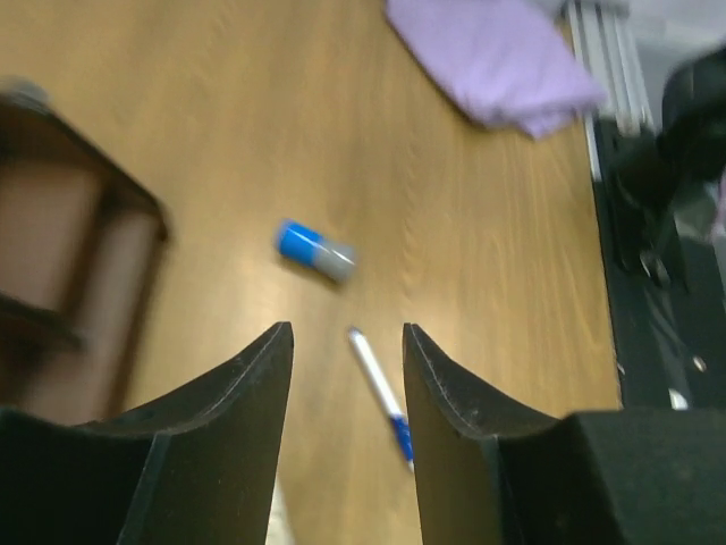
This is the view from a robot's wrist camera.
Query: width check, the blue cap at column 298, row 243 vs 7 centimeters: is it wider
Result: No.
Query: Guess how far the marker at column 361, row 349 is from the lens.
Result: 32.7 centimeters.
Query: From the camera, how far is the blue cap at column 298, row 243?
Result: 32.6 centimeters.
